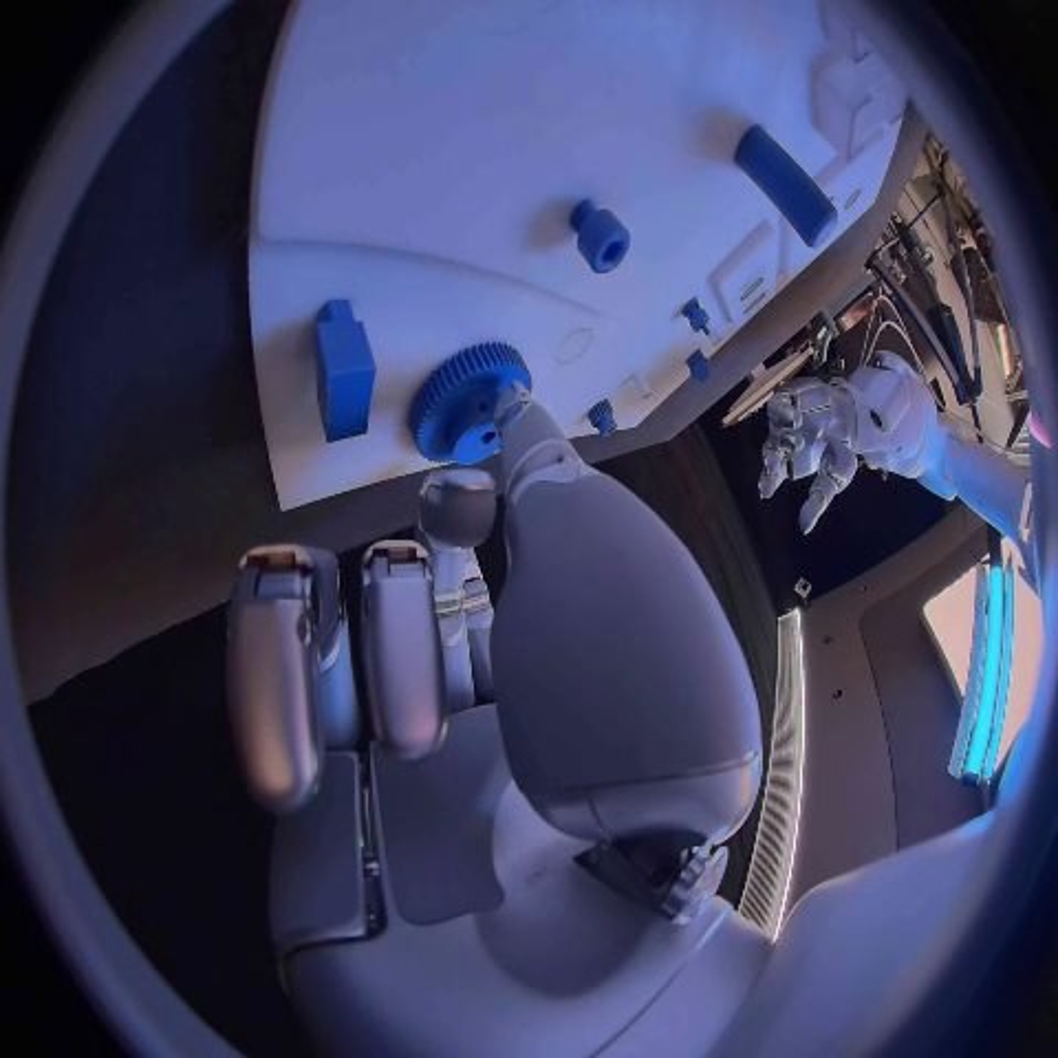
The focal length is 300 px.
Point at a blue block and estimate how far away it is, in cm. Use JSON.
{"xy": [342, 366], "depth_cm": 5.8}
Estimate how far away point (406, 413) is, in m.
0.121
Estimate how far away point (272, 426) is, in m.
0.080
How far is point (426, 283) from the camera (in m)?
0.076
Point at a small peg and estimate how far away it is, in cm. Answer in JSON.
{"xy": [598, 234], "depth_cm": 6.0}
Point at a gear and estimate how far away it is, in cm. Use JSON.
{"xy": [466, 397], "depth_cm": 11.7}
